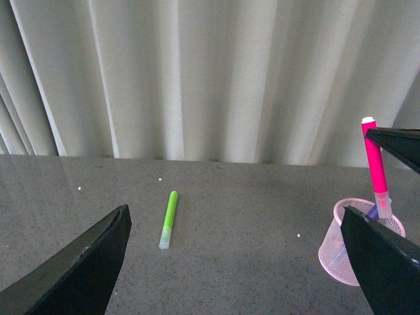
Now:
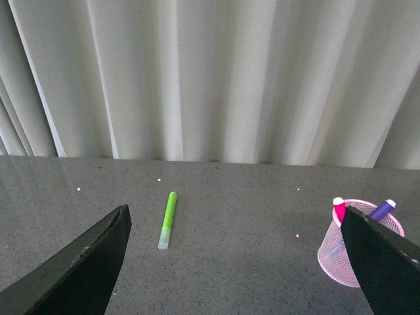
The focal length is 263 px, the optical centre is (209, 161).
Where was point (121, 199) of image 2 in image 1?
[122, 199]
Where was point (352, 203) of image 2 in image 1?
[353, 203]
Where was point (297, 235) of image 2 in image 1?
[298, 235]
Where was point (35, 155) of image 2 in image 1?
[36, 154]
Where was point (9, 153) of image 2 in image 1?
[10, 152]
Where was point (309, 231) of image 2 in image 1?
[310, 231]
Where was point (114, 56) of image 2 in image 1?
[115, 55]
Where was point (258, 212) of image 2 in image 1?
[259, 211]
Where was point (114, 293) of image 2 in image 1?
[115, 292]
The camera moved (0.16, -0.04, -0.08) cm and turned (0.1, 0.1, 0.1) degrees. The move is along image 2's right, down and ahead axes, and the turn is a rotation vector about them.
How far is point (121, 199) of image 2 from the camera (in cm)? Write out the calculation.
Match in image 1: (122, 199)
Lens distortion: small
Corrected for the turn = (122, 199) rotated by (-0.1, -0.1, -0.1) degrees = (122, 200)
Parallax in x = 122 - 121 = 1 px, too small to triangulate
Depth ≈ 52.4 cm
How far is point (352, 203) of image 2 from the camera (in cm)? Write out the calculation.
Match in image 1: (353, 203)
Lens distortion: small
Corrected for the turn = (353, 203) rotated by (-0.1, -0.1, -0.1) degrees = (353, 203)
Parallax in x = 353 - 352 = 1 px, too small to triangulate
Depth ≈ 40.3 cm
